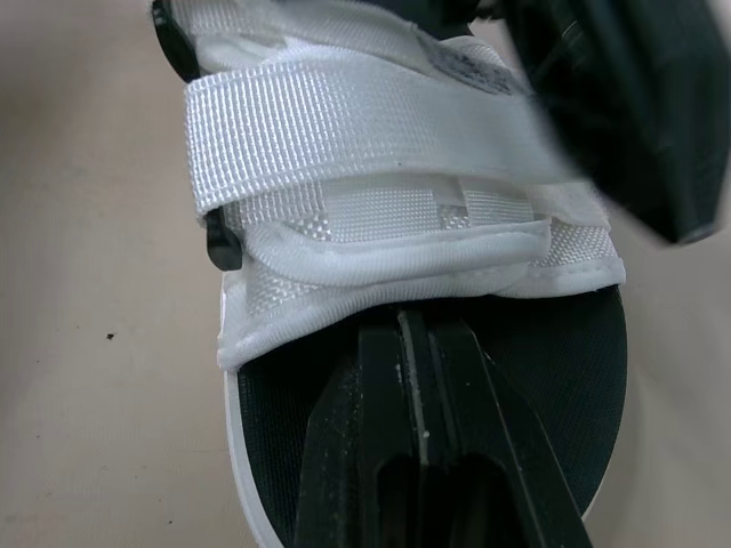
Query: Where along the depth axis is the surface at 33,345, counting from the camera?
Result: That's 104 millimetres.
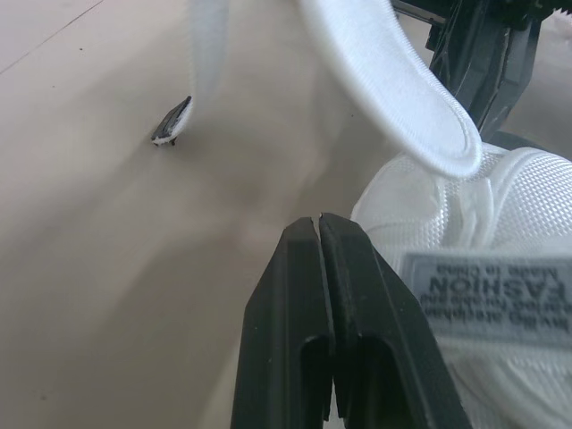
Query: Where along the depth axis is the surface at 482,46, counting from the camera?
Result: That's 123 millimetres.
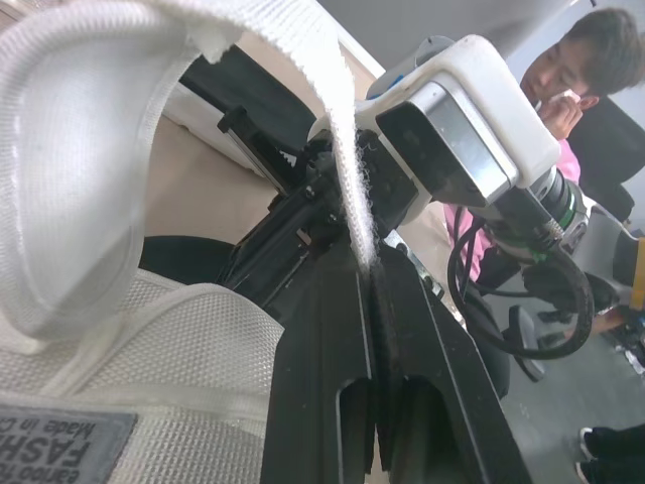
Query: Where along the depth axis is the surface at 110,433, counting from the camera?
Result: That's 79 millimetres.
